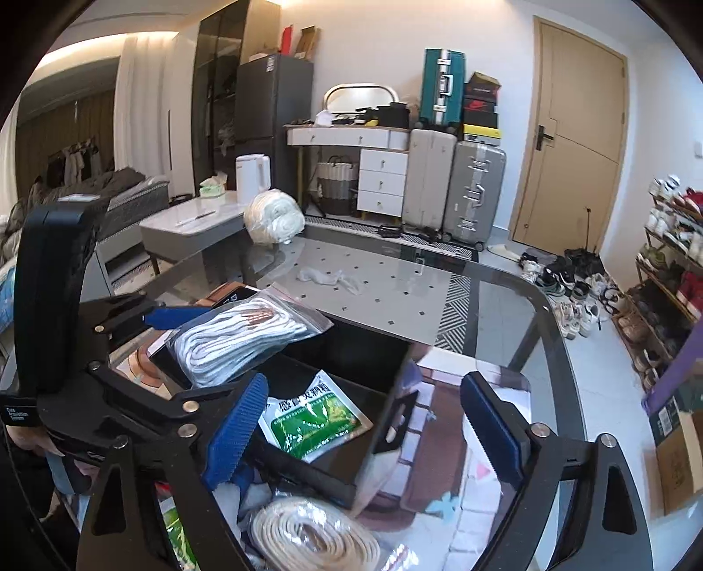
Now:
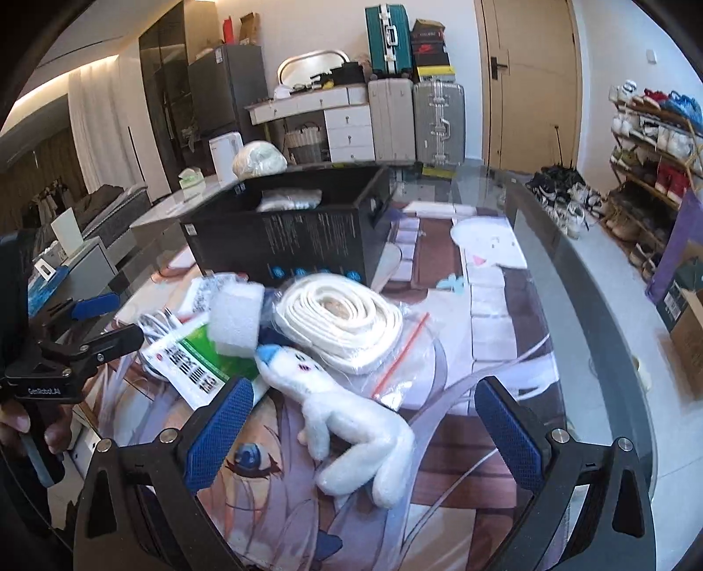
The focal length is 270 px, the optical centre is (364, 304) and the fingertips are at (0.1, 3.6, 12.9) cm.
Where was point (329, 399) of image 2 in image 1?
out of view
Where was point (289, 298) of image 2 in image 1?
[268, 520]
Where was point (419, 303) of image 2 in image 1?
[402, 530]
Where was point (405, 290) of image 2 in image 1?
[392, 511]
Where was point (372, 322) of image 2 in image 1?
[349, 560]
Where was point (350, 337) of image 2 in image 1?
out of view
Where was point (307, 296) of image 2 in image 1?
[286, 524]
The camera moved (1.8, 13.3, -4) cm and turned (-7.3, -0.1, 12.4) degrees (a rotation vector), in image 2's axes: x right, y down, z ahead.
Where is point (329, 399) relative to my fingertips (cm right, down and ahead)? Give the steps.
Match in image 1: out of view, so can't triangulate
Depth ≈ 11.1 cm
Right of the camera ≈ -1.5 cm
Down from the camera ≈ 4.1 cm
Offset = (right, down, depth) - fingertips = (-1.5, 4.1, 11.1) - (0.1, 3.6, 12.9) = (-1.6, 0.5, -1.8) cm
Would closing now pinch that exact spot? yes
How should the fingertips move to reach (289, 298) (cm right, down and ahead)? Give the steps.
Match in image 1: (268, 520)
Lens distortion: too large to triangulate
Depth ≈ 17.6 cm
Right of the camera = (x - centre x) · depth / focal length = (289 - 364) · 17.6 / 270 = -4.9 cm
Down from the camera = (y - centre y) · depth / focal length = (298 - 304) · 17.6 / 270 = -0.4 cm
Offset = (right, down, depth) - fingertips = (-4.9, -0.4, 17.6) - (0.1, 3.6, 12.9) = (-5.0, -4.0, 4.7) cm
Would closing now pinch that exact spot? no
